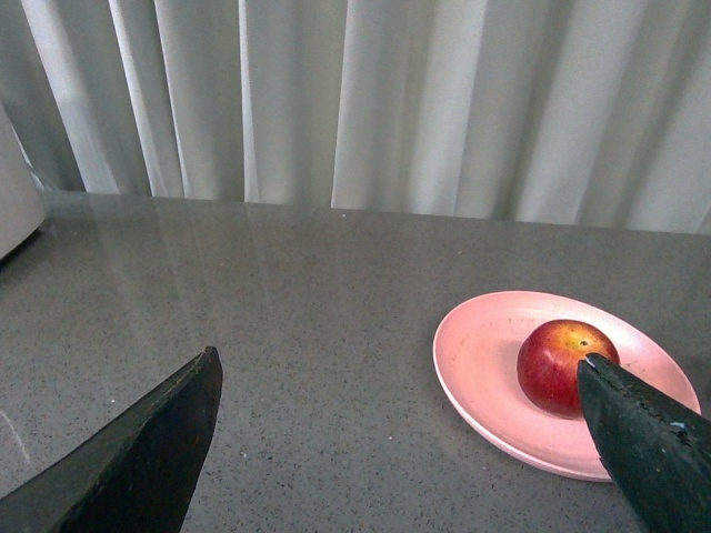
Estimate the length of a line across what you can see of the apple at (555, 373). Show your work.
Actual size ≈ 8.1 cm
Endpoints: (533, 403), (591, 326)
Apparent size = √((591 − 533)² + (403 − 326)²) = 96 px
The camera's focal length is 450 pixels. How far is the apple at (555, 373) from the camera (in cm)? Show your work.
Depth = focal length × actual size / apparent size = 450 × 8.1 / 96 = 38.0 cm
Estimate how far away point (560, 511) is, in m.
0.312
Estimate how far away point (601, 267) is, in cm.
60.2
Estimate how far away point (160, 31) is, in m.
0.606
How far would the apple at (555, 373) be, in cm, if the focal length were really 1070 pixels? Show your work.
Depth = focal length × actual size / apparent size = 1070 × 8.1 / 96 = 90.3 cm
